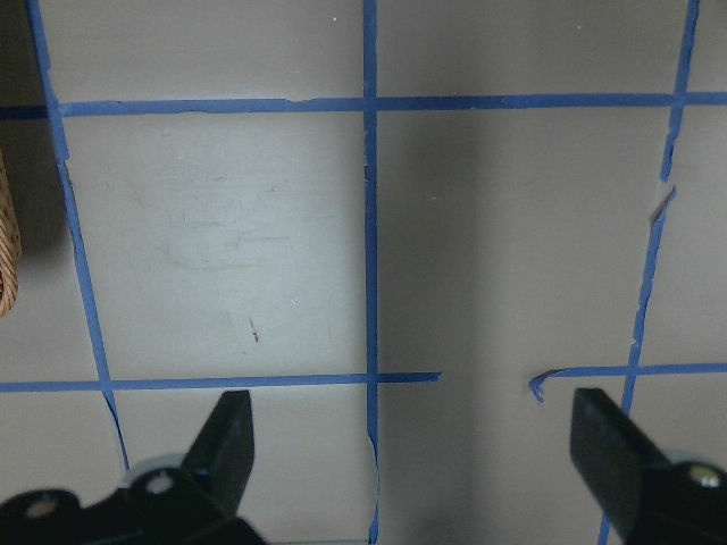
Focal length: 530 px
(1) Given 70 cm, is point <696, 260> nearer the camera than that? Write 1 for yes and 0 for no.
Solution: 1
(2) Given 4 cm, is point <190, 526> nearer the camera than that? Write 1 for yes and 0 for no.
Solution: 0
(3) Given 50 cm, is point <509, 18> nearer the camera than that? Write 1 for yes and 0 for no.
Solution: 1
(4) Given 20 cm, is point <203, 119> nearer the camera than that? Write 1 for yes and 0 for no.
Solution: 0
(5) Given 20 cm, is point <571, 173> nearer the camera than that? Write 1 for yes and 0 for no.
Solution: 0
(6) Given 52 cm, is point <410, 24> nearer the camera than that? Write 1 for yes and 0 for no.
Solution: 1
